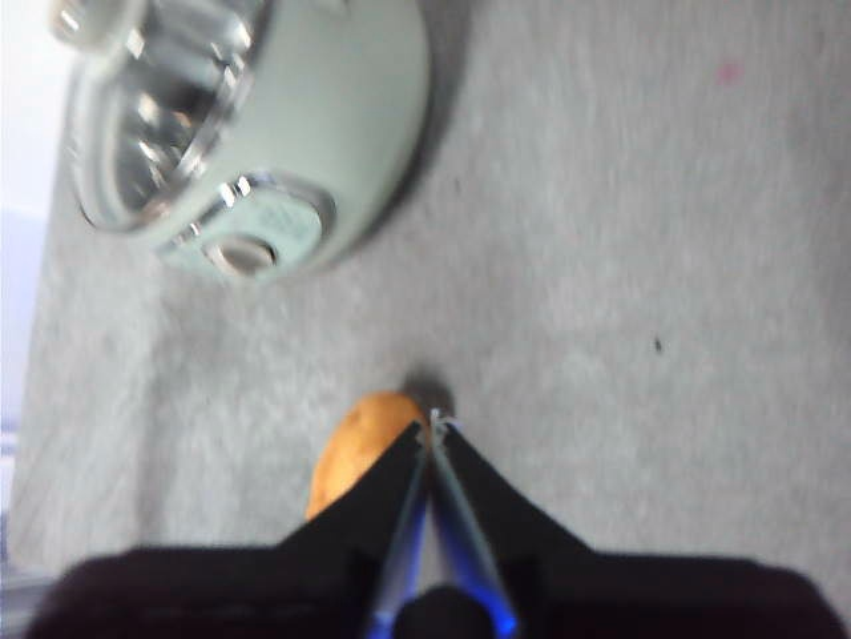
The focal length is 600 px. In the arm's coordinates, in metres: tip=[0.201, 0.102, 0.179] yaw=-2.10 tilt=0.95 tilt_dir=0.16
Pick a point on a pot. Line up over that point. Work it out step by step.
Pot: at (267, 133)
Where the gripper would land: (698, 473)
Gap right in the image ≈ -0.158 m
Gap up in the image ≈ 0.171 m
Image right, in the arm's axes = (cos(yaw), sin(yaw)) = (cos(-2.10), sin(-2.10)) = (-0.505, -0.863)
Image up, in the arm's axes = (-sin(yaw), cos(yaw)) = (0.863, -0.505)
Move = gap right × image right + gap up × image up = -0.158 × (-0.505, -0.863) + 0.171 × (0.863, -0.505) = (0.227, 0.050) m
New position = tip + move = (0.201, 0.102) + (0.227, 0.050) = (0.428, 0.152) m
Length of the move = √(0.227² + 0.050²) = 0.232 m
Already lined up (within 0.02 m)? 0.232 ≥ 0.02, so no
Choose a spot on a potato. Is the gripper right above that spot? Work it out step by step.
Potato: at (357, 446)
Where the gripper would land: (698, 473)
Gap right in the image ≈ -0.158 m
Gap up in the image ≈ 0.014 m
Image right, in the arm's axes = (cos(yaw), sin(yaw)) = (cos(-2.10), sin(-2.10)) = (-0.505, -0.863)
Image up, in the arm's axes = (-sin(yaw), cos(yaw)) = (0.863, -0.505)
Move = gap right × image right + gap up × image up = -0.158 × (-0.505, -0.863) + 0.014 × (0.863, -0.505) = (0.092, 0.129) m
New position = tip + move = (0.201, 0.102) + (0.092, 0.129) = (0.293, 0.231) m
Length of the move = √(0.092² + 0.129²) = 0.158 m
Lined up (within 0.02 m)? 0.158 ≥ 0.02, so no
